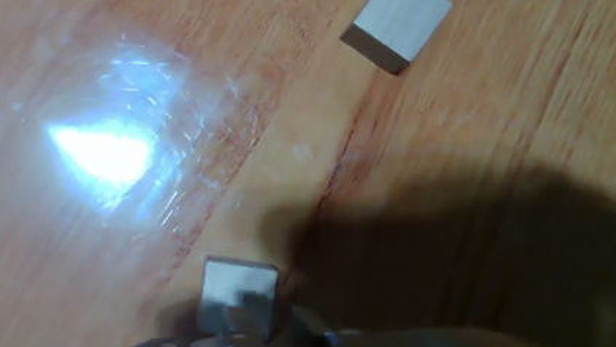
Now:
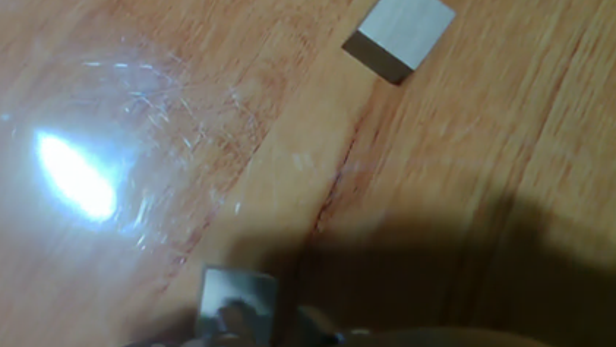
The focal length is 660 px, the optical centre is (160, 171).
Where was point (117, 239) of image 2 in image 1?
[122, 232]
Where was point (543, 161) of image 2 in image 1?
[544, 148]
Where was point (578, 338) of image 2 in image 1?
[578, 323]
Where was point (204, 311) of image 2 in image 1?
[205, 300]
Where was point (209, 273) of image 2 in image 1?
[211, 264]
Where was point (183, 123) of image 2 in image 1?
[184, 118]
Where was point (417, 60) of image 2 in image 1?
[414, 51]
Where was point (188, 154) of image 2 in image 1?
[189, 148]
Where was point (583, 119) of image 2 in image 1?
[584, 104]
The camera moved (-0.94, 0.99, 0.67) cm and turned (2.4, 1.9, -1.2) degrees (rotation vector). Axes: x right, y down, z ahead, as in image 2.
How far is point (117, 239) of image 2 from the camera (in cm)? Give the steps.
Match in image 1: (122, 232)
Lens distortion: small
Corrected for the turn = (122, 232) rotated by (-2.4, -1.9, 1.2) degrees = (98, 259)
Shift in y = 259 - 239 = 20 px
Pixels from centre = 259 - 171 = 88 px
Depth = (focal length · move down - pixels from centre · move ahead) / shift = (660 · 0.99 - 88 · 0.67) / 20 = (653.4 - 58.96) / 20 = 594.44 / 20 = 29.7 cm
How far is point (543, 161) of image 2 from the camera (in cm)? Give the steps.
Match in image 1: (544, 148)
Lens distortion: small
Corrected for the turn = (544, 148) rotated by (-2.4, -1.9, 1.2) degrees = (515, 183)
Shift in x = 515 - 543 = -28 px
Pixels from centre = 515 - 160 = 355 px
Depth = (focal length · move right - pixels from centre · move ahead) / shift = (660 · (-0.94) - 355 · 0.67) / (-28) = (-620.4 - 237.85) / (-28) = -858.25 / (-28) = 30.7 cm
